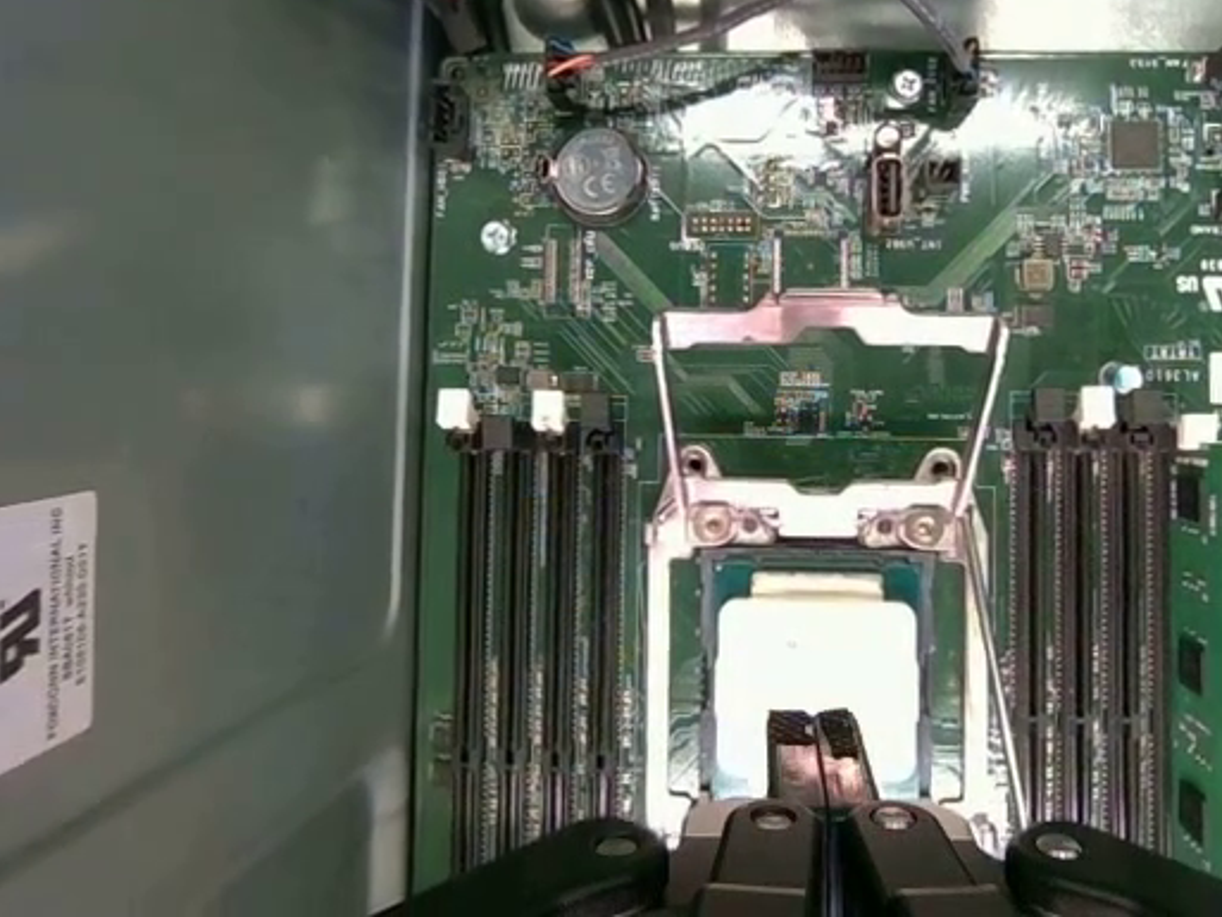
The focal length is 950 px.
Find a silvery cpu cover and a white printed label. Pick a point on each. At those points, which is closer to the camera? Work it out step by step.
Silvery cpu cover: at (915, 527), depth ≈ 20.5 cm
White printed label: at (39, 629), depth ≈ 10.9 cm
Compare the depths: 10.9 < 20.5
Closer: white printed label
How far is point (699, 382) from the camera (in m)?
0.215
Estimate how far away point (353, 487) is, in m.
0.190
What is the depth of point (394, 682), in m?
0.208
